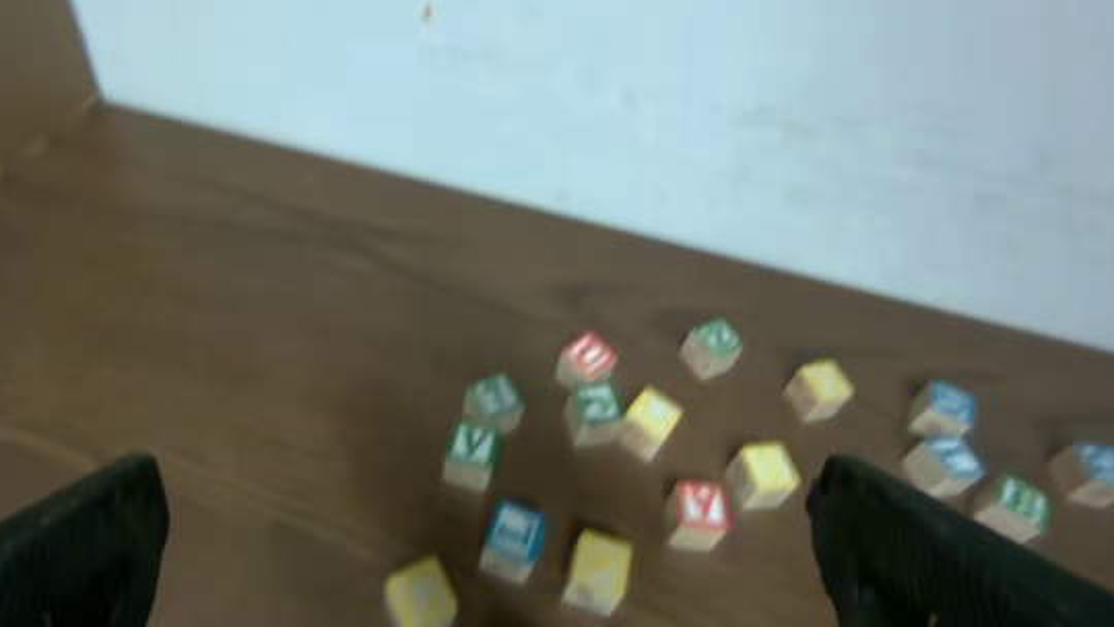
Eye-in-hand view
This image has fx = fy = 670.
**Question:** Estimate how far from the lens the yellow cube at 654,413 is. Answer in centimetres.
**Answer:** 45.9 centimetres

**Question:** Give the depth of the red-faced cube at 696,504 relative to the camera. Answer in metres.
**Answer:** 0.415 metres

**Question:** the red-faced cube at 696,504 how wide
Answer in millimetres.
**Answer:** 37 millimetres

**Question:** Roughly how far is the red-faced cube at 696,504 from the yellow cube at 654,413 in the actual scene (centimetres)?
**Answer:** 6.6 centimetres

